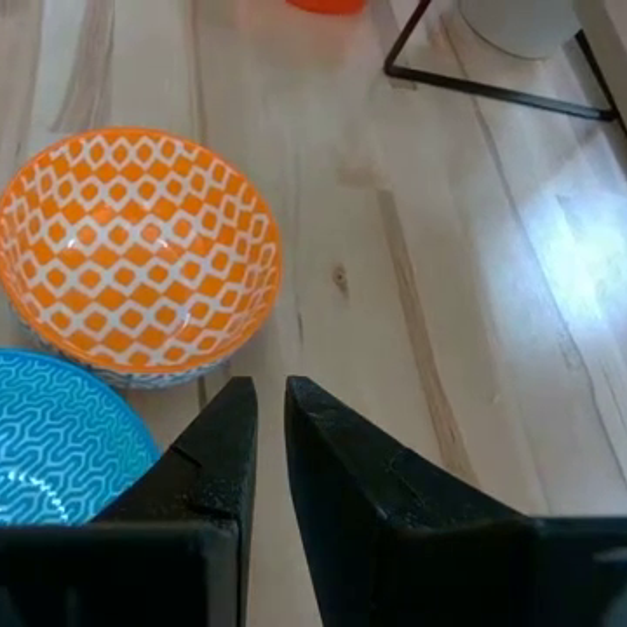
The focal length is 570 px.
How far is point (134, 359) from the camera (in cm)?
25.3
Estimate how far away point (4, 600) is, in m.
0.035
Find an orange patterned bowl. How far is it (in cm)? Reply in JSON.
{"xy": [136, 249], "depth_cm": 27.7}
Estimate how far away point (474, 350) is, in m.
0.315
